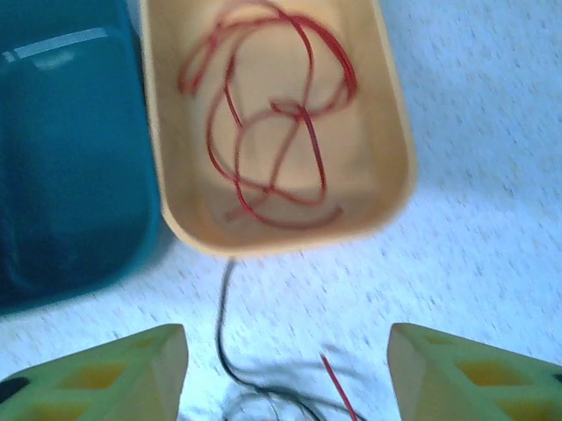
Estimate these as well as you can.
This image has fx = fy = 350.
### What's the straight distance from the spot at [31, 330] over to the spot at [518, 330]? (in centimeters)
Approx. 37.1 centimeters.

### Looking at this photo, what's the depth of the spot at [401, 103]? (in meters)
Approx. 0.219 meters.

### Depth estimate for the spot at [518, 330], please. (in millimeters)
Approx. 255 millimeters.

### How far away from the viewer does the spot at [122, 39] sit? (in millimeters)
Approx. 298 millimeters.

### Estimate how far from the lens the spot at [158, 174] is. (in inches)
Approx. 8.4 inches.

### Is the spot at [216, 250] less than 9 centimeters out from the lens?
No.

